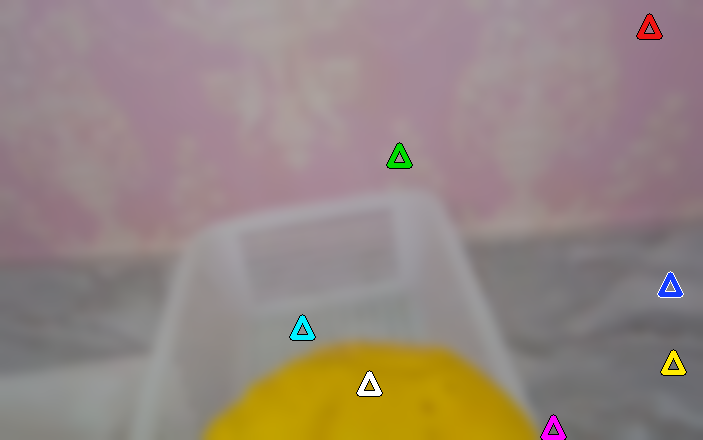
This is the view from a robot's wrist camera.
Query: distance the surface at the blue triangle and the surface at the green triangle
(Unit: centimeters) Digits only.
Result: 32.1
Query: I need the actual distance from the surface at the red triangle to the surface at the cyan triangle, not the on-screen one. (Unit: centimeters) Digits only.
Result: 45.5
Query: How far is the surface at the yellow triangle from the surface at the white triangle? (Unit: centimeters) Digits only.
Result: 47.0
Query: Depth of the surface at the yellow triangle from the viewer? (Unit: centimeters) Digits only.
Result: 42.6
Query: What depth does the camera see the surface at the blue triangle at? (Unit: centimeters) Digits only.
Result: 49.7
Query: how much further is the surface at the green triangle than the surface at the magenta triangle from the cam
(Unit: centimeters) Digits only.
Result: 17.8
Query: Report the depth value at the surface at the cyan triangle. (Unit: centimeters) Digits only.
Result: 51.4
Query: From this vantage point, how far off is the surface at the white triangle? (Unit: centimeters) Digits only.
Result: 7.2
